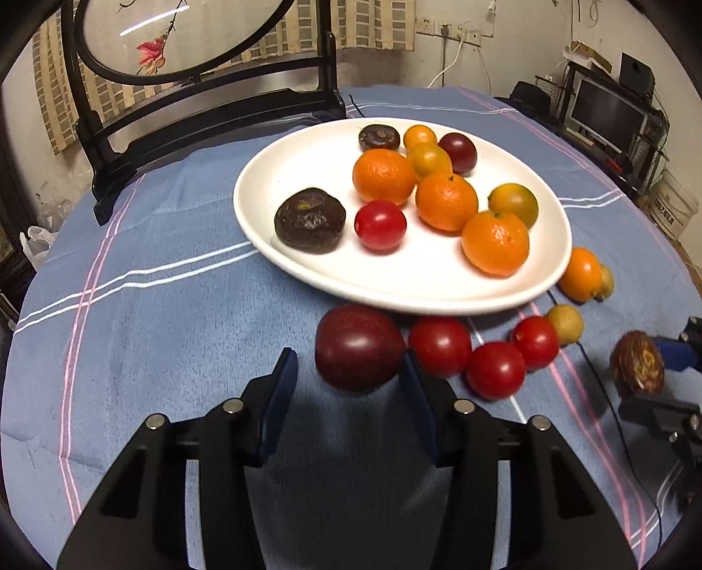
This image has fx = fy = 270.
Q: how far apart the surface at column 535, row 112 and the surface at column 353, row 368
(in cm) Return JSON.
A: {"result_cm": 131.1}
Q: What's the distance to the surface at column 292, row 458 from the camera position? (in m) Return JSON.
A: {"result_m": 0.101}
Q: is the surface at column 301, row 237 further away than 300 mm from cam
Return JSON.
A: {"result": false}
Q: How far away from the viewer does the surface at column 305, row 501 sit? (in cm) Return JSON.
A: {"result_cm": 8.8}
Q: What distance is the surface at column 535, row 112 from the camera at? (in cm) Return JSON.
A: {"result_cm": 76.1}
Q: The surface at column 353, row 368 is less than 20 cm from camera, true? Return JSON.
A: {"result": true}
